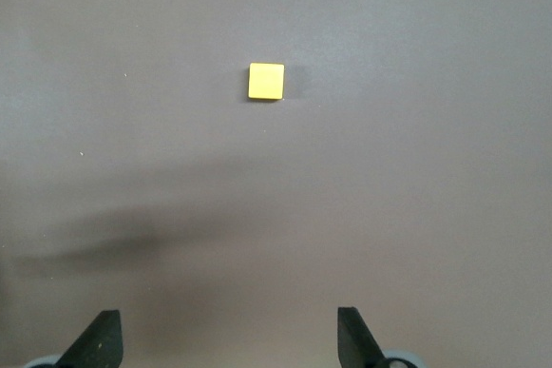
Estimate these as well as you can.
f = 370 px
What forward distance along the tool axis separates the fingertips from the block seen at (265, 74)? ~0.400 m.
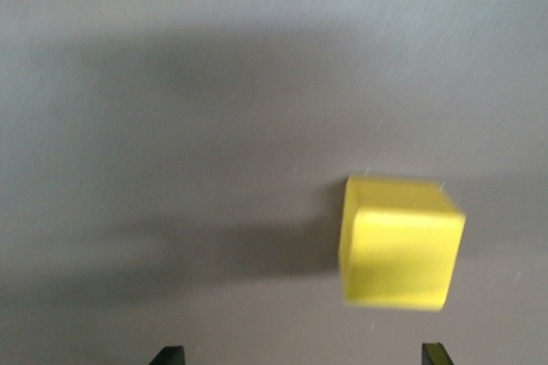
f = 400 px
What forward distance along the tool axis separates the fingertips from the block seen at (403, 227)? ~0.026 m.
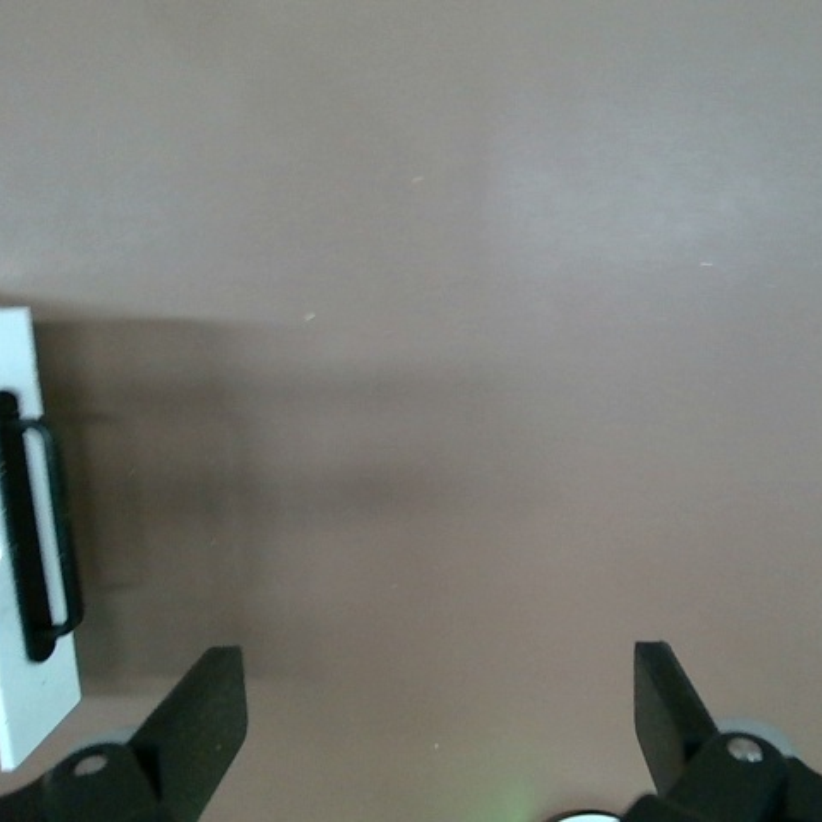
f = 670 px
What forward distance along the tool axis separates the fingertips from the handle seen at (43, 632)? ~0.297 m.
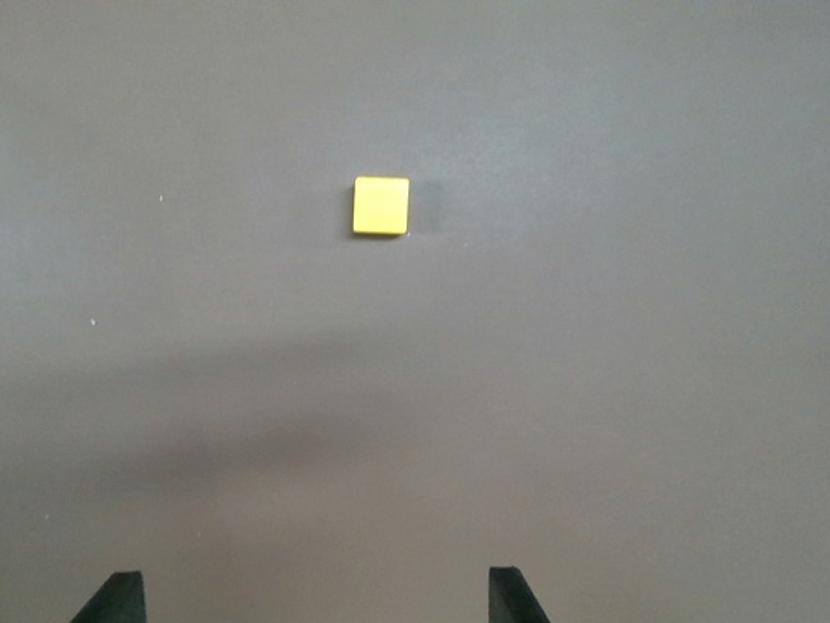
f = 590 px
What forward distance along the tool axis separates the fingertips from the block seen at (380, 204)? ~0.408 m.
